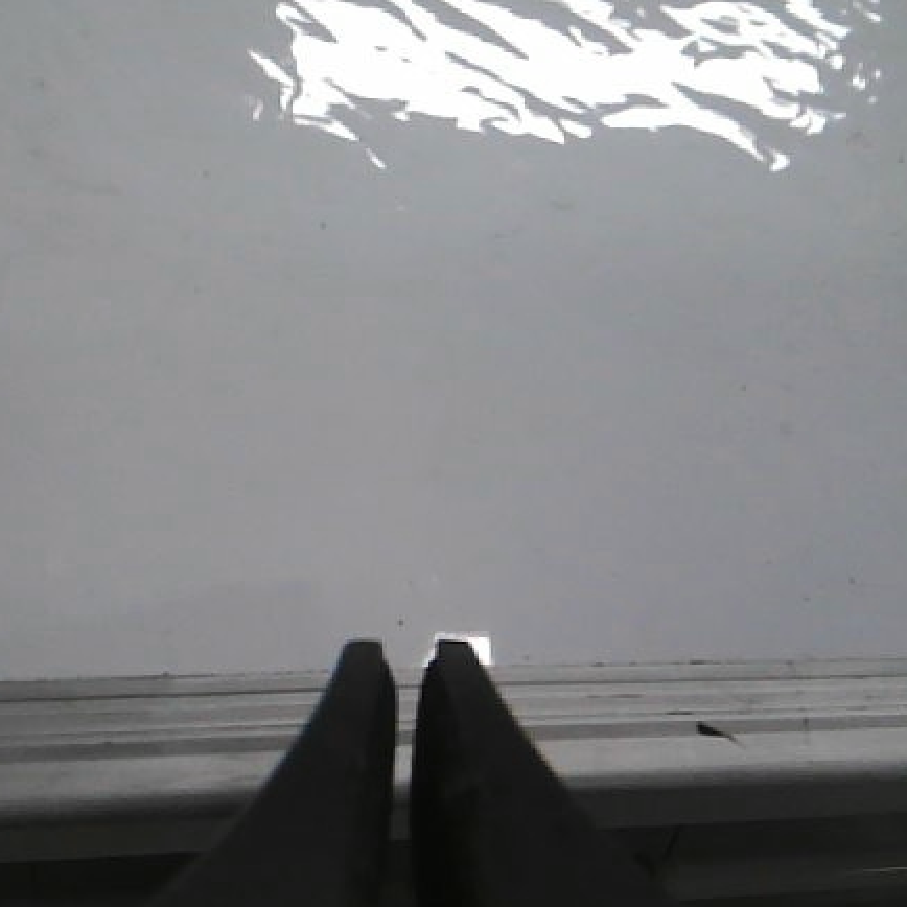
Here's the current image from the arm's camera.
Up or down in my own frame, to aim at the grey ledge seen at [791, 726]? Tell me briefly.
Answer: Camera frame says down.
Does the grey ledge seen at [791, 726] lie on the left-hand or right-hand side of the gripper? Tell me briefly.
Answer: Right.
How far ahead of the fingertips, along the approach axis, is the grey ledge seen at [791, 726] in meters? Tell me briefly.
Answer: Roughly 0.059 m.
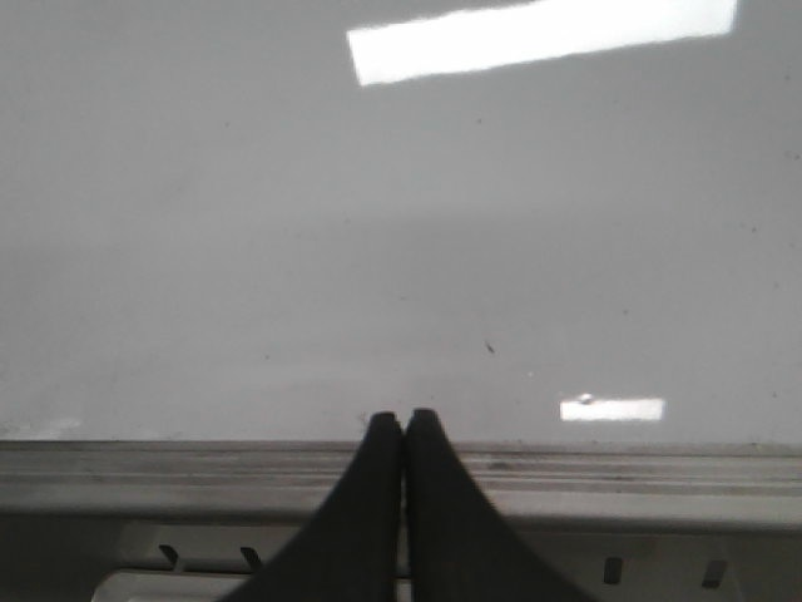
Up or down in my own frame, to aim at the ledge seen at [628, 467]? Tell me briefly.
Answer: Camera frame says down.
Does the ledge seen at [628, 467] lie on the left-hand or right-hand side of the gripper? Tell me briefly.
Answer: Right.
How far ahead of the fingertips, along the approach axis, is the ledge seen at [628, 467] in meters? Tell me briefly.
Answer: Roughly 0.032 m.
